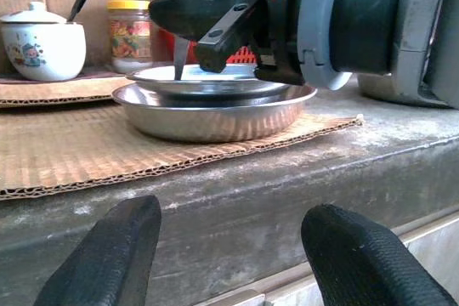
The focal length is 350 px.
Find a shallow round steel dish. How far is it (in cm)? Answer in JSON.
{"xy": [164, 117], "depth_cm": 22.9}
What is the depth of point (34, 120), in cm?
31.0
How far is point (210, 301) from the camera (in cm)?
21.9
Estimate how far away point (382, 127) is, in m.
0.298
